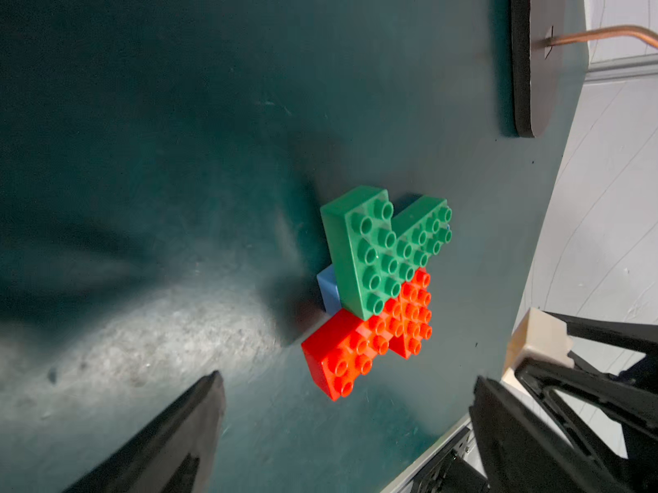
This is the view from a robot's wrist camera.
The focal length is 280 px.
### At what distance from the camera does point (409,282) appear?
17.7 cm

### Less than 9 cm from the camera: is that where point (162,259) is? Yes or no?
no

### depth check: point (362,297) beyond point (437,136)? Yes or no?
no

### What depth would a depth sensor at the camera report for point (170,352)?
12.8 cm

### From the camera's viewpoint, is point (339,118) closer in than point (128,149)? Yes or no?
no

